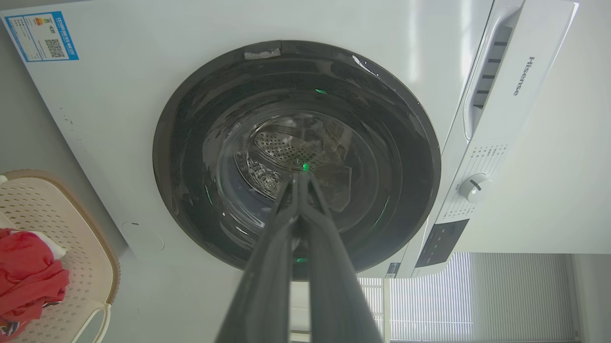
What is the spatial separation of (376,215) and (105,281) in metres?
0.530

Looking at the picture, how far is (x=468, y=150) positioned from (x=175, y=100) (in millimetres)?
516

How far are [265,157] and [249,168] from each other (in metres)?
0.044

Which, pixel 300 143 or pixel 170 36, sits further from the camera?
pixel 300 143

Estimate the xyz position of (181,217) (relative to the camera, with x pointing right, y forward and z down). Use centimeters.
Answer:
(-25.0, 46.6, 10.9)

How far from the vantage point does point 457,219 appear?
53.3 cm

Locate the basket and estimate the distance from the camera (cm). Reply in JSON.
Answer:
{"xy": [71, 228], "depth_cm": 37.0}

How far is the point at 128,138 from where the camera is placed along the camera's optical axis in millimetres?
431

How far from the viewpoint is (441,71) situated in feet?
1.143

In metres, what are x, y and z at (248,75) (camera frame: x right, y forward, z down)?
(-0.081, 0.326, -0.124)

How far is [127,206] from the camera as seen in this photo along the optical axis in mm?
518

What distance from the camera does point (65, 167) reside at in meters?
0.454

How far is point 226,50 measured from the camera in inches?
13.44

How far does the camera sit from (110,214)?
53.8 centimetres

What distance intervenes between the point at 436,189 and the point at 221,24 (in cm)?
43.1

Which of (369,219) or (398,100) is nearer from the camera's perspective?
(398,100)

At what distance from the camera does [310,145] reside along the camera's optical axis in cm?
45.8
